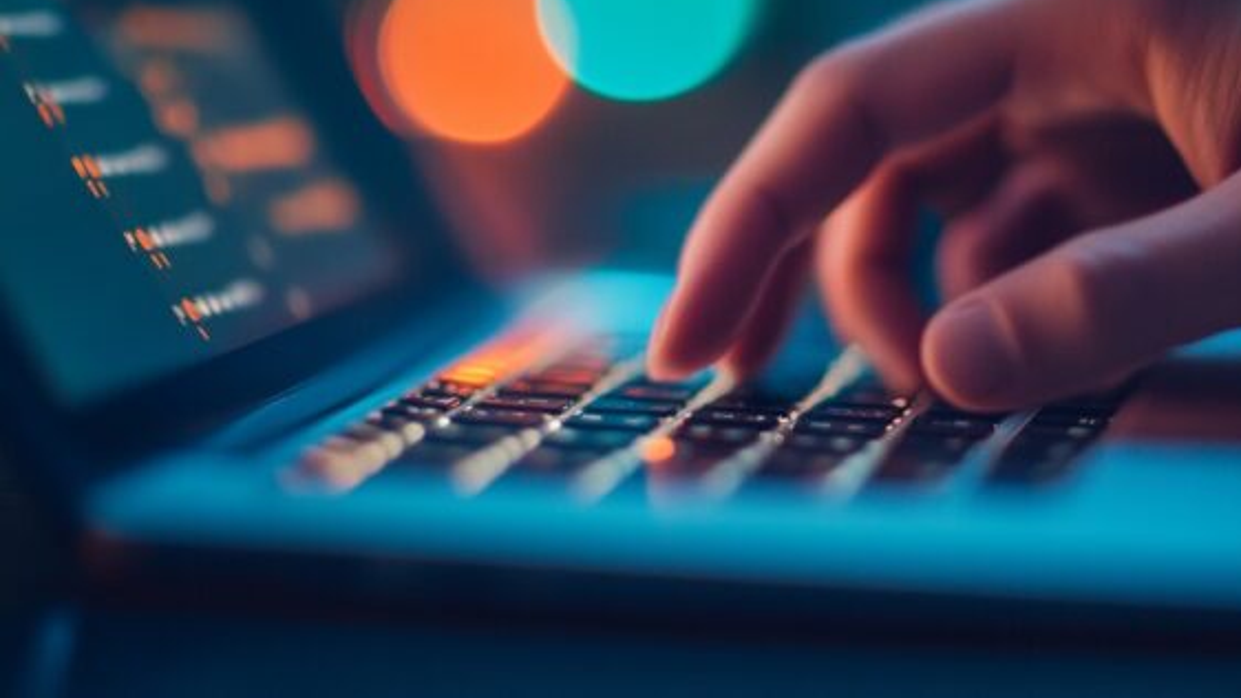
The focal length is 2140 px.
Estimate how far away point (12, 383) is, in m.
0.41
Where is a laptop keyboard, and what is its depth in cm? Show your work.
Location: (690, 431)
Endpoints: (305, 451), (1100, 431)
Size in pixels = sqrt((1100 - 305)^2 + (451 - 431)^2) = 795 px
Actual size ≈ 17.0 cm
Depth = focal length * actual size / size in pixels = 2140 * 17.0 / 795 = 45.8 cm
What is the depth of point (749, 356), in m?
0.56
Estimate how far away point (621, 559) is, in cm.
37.8
